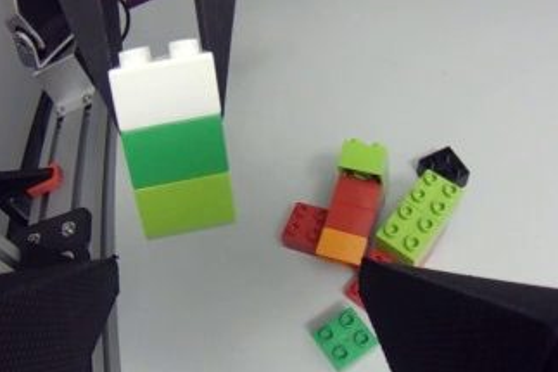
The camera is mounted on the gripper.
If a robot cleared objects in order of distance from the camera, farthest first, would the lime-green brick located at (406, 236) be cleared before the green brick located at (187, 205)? yes
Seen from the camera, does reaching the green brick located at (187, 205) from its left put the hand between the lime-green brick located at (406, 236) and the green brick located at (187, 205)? no
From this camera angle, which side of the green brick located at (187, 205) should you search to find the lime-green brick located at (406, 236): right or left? right
